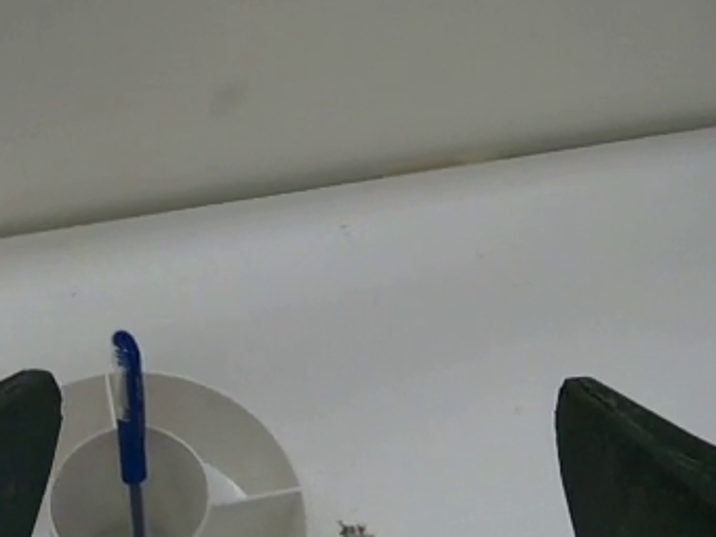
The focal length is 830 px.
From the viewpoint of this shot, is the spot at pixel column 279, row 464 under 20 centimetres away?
no
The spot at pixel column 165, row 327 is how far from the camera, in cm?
Measured from the camera, the spot at pixel column 165, row 327 is 50.3 centimetres away.
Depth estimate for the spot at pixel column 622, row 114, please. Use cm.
The distance between the lens and the spot at pixel column 622, row 114 is 71.8 centimetres.
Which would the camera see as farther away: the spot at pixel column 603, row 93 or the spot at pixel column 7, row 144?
Between the spot at pixel column 603, row 93 and the spot at pixel column 7, row 144, the more distant from the lens is the spot at pixel column 603, row 93.
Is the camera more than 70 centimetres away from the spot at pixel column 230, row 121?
no
